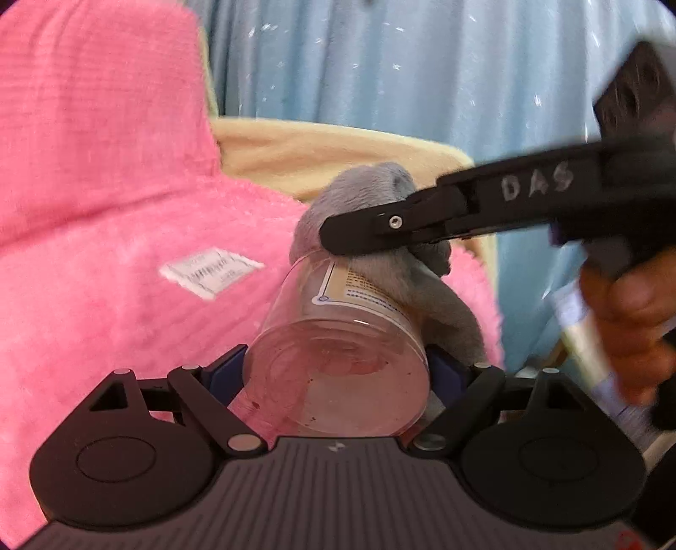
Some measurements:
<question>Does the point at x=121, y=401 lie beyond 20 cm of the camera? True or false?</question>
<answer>False.</answer>
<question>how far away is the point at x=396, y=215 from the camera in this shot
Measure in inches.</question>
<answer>Roughly 4.4 in from the viewpoint.</answer>
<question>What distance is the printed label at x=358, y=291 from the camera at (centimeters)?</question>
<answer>Its depth is about 11.5 cm.</answer>
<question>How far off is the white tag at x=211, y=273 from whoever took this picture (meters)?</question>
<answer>Maybe 0.280 m.</answer>
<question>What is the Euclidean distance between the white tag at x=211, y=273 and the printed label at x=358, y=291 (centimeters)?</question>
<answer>Roughly 20.8 cm in a straight line.</answer>
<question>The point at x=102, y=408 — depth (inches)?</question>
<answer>2.6 in from the camera.</answer>
